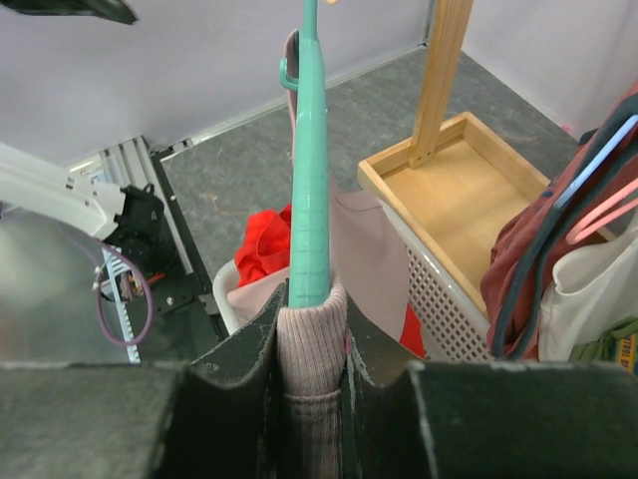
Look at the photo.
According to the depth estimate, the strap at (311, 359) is nine centimetres from the camera.
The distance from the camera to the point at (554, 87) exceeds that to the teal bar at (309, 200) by sixty-two centimetres.
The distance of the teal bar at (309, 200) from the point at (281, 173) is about sixty-three centimetres.
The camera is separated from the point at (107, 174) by seventy-six centimetres.
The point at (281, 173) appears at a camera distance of seventy-three centimetres.
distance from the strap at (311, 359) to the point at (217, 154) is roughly seventy-three centimetres
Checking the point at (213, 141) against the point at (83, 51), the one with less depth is the point at (83, 51).
